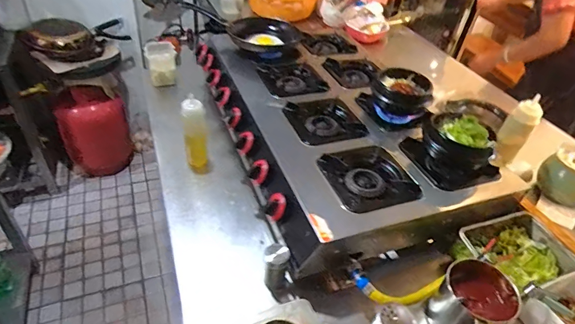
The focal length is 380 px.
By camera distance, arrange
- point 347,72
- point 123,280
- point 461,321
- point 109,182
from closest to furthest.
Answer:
point 461,321 → point 347,72 → point 123,280 → point 109,182

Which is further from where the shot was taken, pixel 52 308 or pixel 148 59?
pixel 52 308

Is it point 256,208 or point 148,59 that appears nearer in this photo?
point 256,208

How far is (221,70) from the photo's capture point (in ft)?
3.712

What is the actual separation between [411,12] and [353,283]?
180.7cm

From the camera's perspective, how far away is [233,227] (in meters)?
0.860

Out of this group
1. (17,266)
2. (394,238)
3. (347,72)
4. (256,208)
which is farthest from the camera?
(17,266)

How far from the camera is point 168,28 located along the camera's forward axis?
2.163 meters

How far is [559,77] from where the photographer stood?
62.54 inches

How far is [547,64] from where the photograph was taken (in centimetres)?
161.5

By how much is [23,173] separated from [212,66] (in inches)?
48.38

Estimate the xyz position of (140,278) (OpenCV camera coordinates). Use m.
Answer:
(-0.625, 0.492, 1.603)

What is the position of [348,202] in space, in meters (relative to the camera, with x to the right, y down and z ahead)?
(0.123, 0.081, 0.765)

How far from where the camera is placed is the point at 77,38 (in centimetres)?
164.7

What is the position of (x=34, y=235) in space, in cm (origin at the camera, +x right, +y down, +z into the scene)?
(-115.3, 33.6, 171.9)

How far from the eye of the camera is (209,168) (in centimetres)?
100.7

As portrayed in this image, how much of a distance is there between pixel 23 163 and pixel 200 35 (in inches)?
42.14

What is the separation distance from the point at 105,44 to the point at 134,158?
67.1 centimetres

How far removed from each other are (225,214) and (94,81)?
3.806 ft

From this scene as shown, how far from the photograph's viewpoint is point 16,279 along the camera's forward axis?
1394mm

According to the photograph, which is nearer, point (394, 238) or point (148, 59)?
point (394, 238)

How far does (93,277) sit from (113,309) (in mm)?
192

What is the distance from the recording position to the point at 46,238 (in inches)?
67.85
